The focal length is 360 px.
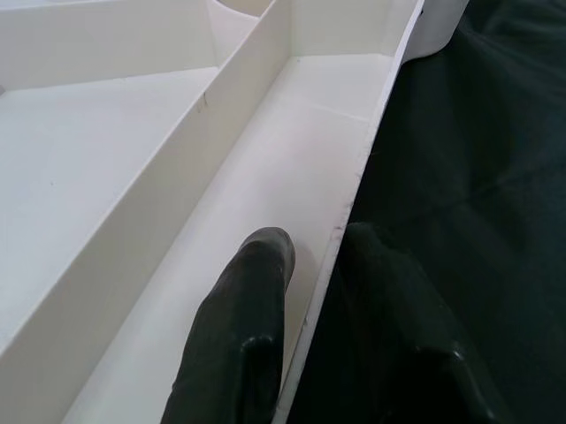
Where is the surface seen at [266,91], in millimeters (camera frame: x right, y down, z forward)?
(-8, -62, 192)

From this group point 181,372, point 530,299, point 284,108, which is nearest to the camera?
point 181,372

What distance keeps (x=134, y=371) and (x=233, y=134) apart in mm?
103

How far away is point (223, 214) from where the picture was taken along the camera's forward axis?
0.142 metres

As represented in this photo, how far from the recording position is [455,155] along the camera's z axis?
0.186 meters

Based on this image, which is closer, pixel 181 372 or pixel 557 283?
pixel 181 372

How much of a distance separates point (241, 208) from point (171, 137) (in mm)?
40

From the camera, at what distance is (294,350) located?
85mm

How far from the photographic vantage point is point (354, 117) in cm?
17.5

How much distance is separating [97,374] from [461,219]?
0.501 ft

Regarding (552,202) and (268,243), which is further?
(552,202)

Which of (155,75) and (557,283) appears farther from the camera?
(155,75)

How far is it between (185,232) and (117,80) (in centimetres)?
13.7

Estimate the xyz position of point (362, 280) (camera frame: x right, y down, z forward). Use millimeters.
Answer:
(17, 15, 73)

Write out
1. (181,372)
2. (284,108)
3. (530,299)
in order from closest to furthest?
(181,372)
(530,299)
(284,108)

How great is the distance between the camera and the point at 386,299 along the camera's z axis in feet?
0.212

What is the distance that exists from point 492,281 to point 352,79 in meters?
0.123

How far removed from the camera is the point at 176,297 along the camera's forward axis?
0.402 ft

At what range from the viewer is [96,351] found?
0.362 feet

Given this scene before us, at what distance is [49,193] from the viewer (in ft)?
0.543

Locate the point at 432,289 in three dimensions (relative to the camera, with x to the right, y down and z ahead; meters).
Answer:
(0.028, 0.015, 0.066)

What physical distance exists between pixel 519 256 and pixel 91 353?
0.160 m

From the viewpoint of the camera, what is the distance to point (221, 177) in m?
0.156
